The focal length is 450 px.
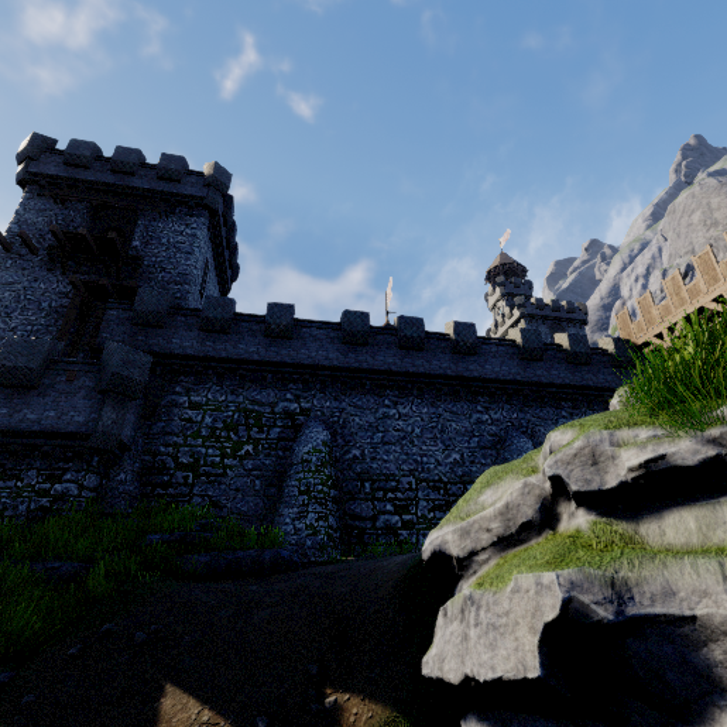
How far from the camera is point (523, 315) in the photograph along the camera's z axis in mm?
63169

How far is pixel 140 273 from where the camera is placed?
25.4m

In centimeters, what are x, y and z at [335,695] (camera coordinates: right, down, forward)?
(-48, 589, 850)

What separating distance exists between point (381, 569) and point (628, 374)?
69.3 ft

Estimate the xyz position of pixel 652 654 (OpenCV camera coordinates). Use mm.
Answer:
(2355, 2347, 3704)

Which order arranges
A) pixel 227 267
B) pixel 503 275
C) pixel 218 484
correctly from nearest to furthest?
1. pixel 218 484
2. pixel 227 267
3. pixel 503 275

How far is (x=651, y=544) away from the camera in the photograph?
4.51 m

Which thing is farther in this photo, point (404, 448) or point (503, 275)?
point (503, 275)

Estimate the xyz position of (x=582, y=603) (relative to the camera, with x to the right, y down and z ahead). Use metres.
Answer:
(1.92, 2.09, 4.00)

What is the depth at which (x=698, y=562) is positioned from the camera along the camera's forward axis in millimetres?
3754

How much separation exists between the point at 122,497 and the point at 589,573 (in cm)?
1856

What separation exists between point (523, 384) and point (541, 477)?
772 inches

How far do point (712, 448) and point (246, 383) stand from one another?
19.9m

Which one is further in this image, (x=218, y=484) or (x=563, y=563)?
(x=218, y=484)

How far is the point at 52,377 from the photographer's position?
17.5 m

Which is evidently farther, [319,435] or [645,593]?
[319,435]

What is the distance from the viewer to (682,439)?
451 centimetres

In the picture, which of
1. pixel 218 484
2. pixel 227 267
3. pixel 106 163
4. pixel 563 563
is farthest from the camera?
pixel 227 267

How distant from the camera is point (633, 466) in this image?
4.70 meters

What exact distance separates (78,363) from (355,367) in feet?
38.0

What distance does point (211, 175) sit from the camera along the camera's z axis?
91.3 ft

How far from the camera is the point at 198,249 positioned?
26897 millimetres

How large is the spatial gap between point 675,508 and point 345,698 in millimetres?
6842
